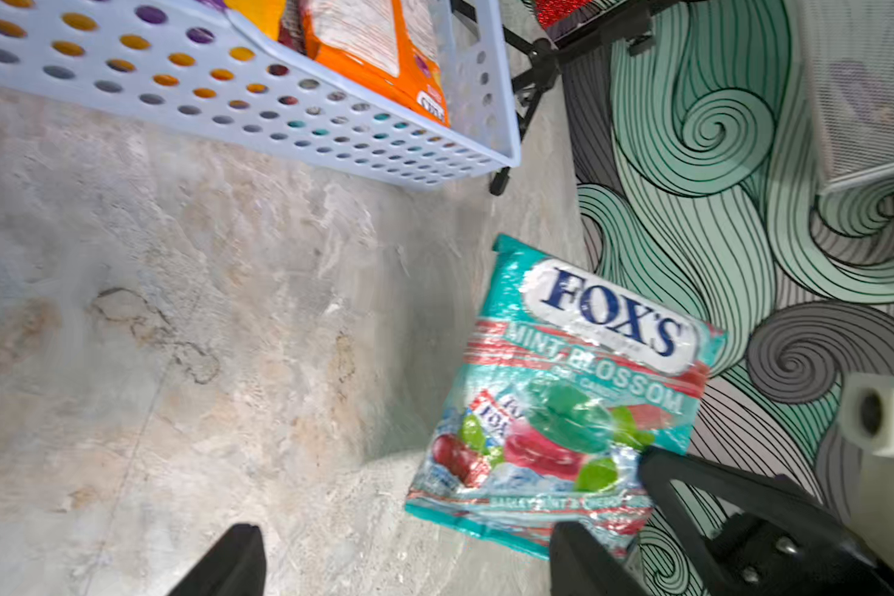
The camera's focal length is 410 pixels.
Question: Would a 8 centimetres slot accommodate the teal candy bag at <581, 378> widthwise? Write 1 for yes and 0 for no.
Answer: 0

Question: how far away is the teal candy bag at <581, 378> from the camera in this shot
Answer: Depth: 224 millimetres.

